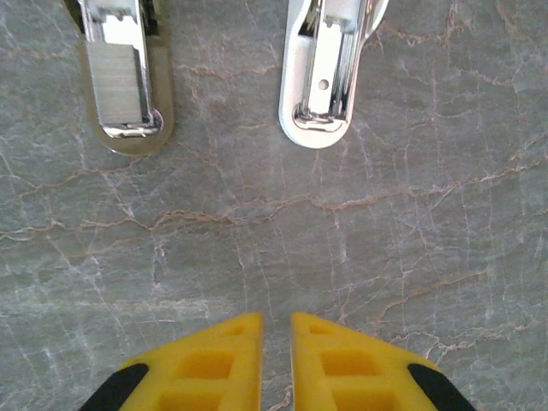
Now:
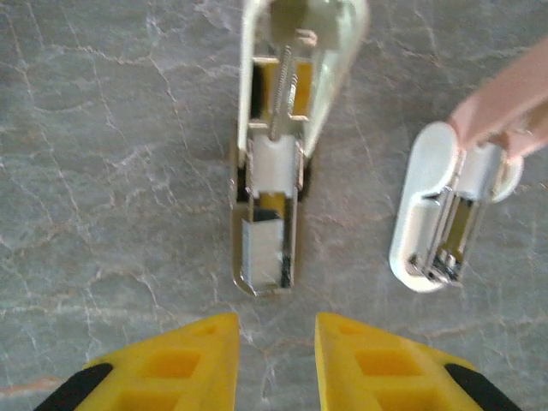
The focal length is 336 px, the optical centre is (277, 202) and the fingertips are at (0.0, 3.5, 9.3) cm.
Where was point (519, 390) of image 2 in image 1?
[434, 266]
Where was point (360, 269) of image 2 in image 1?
[249, 130]
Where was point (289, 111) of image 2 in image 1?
out of view
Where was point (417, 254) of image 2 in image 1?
[303, 103]
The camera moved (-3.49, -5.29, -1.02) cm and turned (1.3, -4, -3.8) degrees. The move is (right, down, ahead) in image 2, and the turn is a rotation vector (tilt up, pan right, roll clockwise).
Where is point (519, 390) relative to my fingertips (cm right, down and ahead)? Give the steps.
Match in image 1: (434, 266)
Lens distortion: small
With the camera's turn undone = (434, 266) rotated by (-1.3, 4, 3.8) degrees = (459, 288)
Disparity in y = 288 − 390 = -102 px
Pixels from centre = 288 − 202 = 86 px
Depth = (focal length × move down − pixels from centre × move ahead) / disparity = (336 × (-5.29) − 86 × (-1.02)) / (-102) = (-1777.44 − (-87.72)) / (-102) = -1689.72 / (-102) = 16.6 cm
Right of the camera ≈ 12.1 cm
Down from the camera ≈ 9.4 cm
Offset = (right, down, depth) − fingertips = (12.1, 9.4, 16.6) − (0.0, 3.5, 9.3) = (12.1, 5.9, 7.3) cm
Between the fingers? no
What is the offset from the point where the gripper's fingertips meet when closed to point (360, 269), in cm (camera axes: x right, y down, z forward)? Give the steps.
Match in image 1: (249, 130)
Lens distortion: small
With the camera's turn undone = (249, 130) rotated by (-1.3, 4, 3.8) degrees = (277, 137)
Disparity in y = 137 − 269 = -132 px
Pixels from centre = 137 − 202 = -65 px
Depth = (focal length × move down − pixels from centre × move ahead) / disparity = (336 × (-5.29) − (-65) × (-1.02)) / (-132) = (-1777.44 − 66.3) / (-132) = -1843.74 / (-132) = 14.0 cm
Right of the camera = (x − centre x) × depth / focal length = (360 − 277) × 14.0 / 336 = 3.5 cm
Down from the camera = (y − centre y) × depth / focal length = (269 − 202) × 14.0 / 336 = 2.8 cm
Offset = (right, down, depth) − fingertips = (3.5, 2.8, 14.0) − (0.0, 3.5, 9.3) = (3.5, -0.7, 4.7) cm
Between the fingers? no
